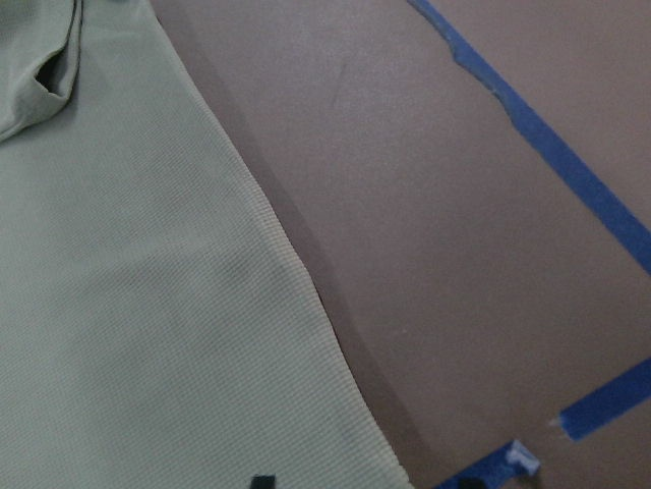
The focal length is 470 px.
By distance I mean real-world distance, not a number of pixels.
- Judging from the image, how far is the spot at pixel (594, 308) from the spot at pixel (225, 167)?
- 164 millimetres
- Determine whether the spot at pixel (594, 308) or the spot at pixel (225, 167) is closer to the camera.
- the spot at pixel (594, 308)
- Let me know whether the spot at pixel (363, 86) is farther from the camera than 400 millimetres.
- no
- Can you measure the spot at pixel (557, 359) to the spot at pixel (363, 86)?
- 140 millimetres
